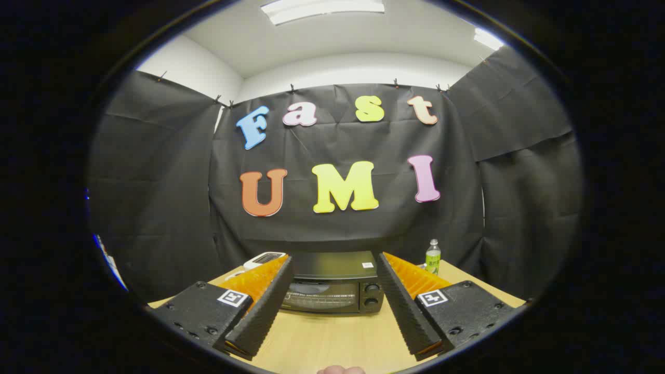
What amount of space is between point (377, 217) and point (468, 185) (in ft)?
2.11

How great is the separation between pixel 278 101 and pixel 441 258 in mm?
1686

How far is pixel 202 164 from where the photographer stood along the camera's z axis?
88.2cm

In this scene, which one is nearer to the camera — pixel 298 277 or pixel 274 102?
pixel 298 277

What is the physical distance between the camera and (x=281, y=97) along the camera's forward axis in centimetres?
111.0

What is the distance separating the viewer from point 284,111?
106.7cm

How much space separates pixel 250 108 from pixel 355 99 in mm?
846

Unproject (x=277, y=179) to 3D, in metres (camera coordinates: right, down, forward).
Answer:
(-0.343, -0.094, 0.927)

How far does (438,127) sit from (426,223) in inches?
29.34

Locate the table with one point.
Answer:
(332, 337)

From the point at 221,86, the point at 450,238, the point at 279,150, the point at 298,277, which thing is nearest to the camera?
the point at 298,277

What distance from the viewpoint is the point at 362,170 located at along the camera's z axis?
92.6 cm

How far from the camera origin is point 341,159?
95.3 cm

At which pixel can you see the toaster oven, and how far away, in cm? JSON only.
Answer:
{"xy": [332, 288], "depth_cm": 36.4}

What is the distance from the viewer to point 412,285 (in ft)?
0.27

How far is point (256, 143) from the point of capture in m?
1.00

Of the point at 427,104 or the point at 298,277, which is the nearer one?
the point at 298,277

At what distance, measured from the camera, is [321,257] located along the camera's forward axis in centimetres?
54.6

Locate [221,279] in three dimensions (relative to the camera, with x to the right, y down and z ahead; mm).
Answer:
(-552, 466, 565)

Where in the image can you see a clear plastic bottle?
(433, 256)
